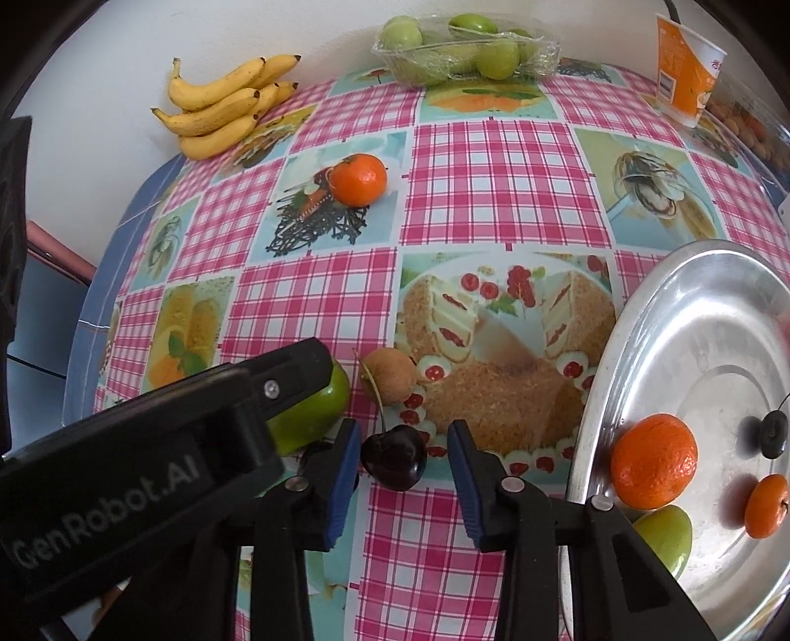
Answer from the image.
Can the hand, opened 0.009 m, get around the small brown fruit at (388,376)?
No
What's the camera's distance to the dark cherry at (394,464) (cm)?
11.4 cm from the camera.
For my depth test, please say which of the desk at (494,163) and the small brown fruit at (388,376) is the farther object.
My answer is the desk.
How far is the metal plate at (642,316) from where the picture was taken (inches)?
Roughly 3.6 in from the viewpoint.
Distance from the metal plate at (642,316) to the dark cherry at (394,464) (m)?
It's about 0.116 m.
